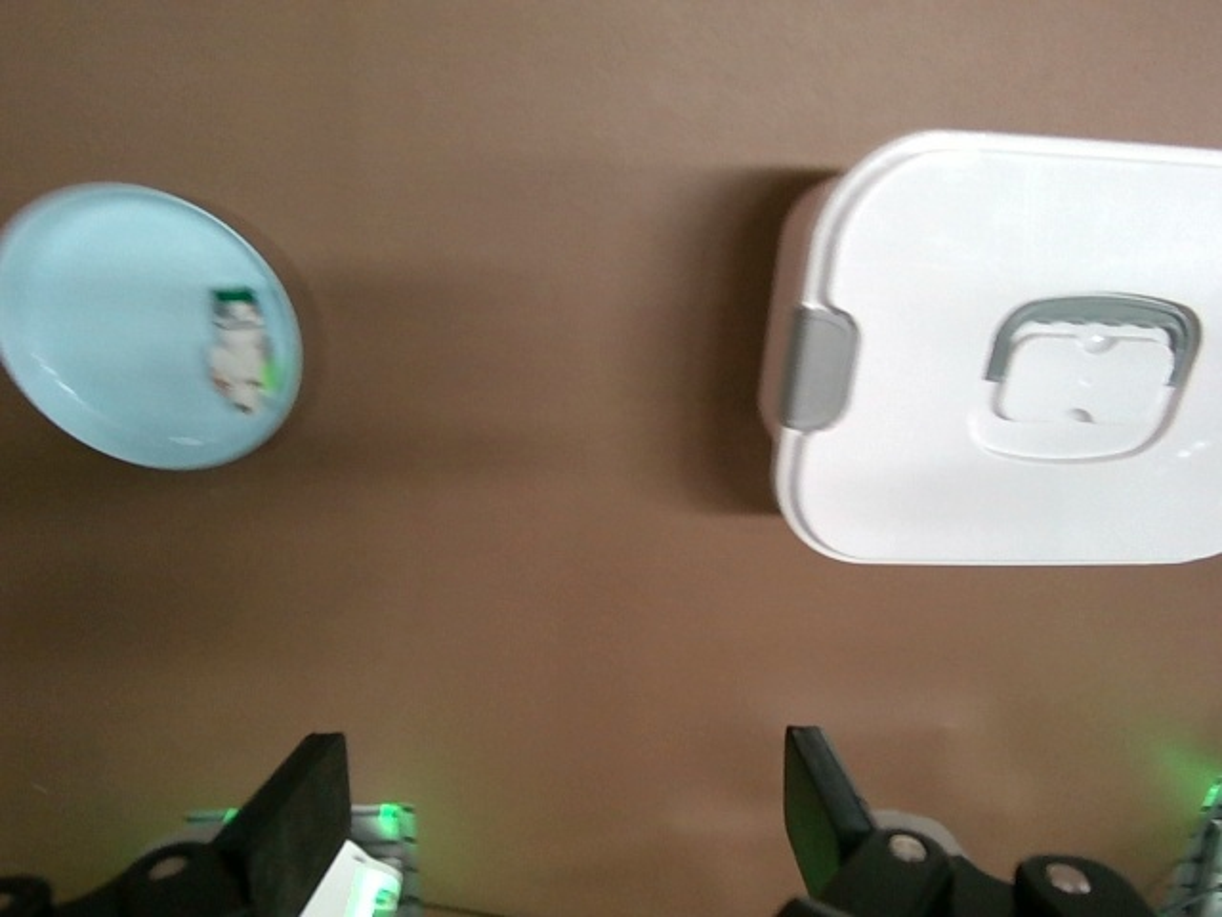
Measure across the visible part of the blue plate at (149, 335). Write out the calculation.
Physical size: about 18.4 cm
Edge pixels: (150, 190), (150, 465)
Apparent size = 465 - 190 = 275 px
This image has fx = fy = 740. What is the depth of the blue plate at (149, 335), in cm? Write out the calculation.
Distance = focal length * physical size / apparent size = 740 * 18.4 / 275 = 49.5 cm
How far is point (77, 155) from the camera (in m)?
0.450
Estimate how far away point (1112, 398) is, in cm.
41.4
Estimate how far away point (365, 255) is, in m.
0.490
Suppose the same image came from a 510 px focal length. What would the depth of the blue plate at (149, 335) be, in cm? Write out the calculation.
Distance = focal length * physical size / apparent size = 510 * 18.4 / 275 = 34.1 cm
